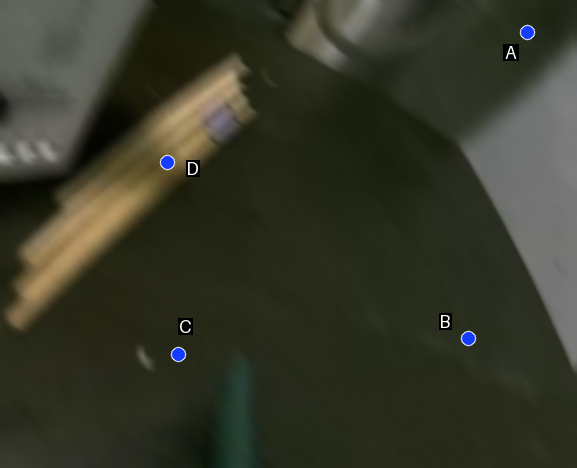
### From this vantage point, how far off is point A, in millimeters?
604

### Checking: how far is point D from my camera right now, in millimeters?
274

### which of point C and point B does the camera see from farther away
point B

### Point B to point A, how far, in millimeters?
434

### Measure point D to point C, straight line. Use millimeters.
108

